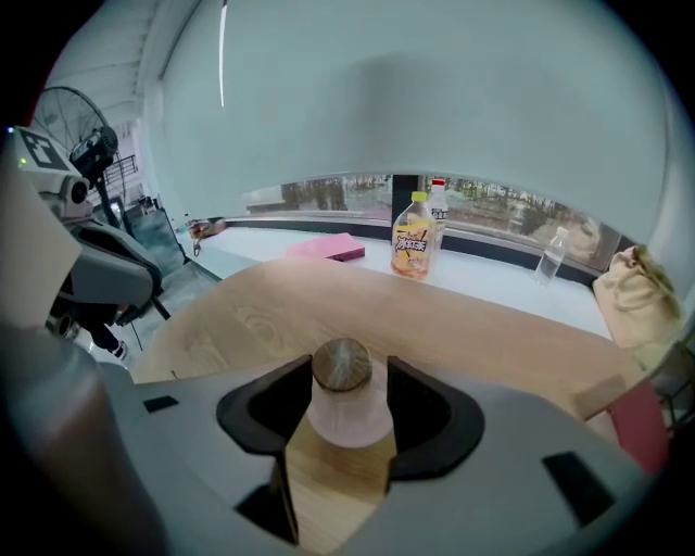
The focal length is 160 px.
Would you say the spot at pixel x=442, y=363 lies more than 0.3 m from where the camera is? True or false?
false
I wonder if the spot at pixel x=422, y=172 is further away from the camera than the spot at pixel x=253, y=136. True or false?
false
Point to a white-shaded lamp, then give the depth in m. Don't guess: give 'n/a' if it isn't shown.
n/a
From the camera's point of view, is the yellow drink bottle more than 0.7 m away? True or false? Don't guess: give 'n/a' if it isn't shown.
false
